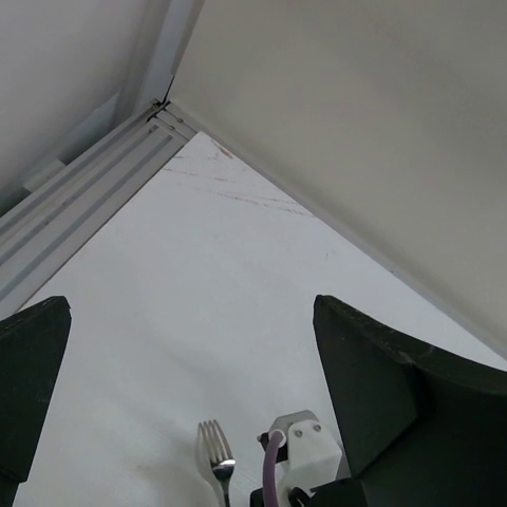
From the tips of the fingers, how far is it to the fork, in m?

roughly 0.355 metres

